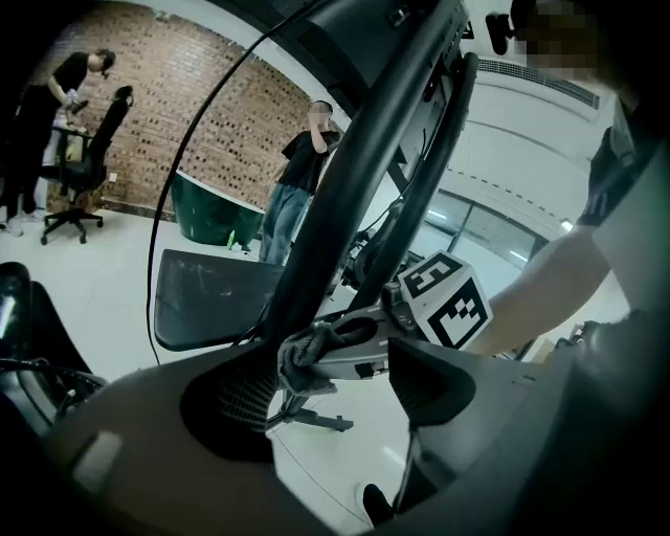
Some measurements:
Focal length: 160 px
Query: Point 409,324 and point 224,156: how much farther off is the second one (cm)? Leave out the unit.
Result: 147.0
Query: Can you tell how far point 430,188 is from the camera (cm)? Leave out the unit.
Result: 27.1
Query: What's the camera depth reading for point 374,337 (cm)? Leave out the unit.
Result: 13.1
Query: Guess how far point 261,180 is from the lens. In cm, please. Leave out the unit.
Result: 210.7
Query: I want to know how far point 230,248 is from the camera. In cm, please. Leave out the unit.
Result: 170.7
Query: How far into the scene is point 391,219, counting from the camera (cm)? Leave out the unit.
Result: 116.0
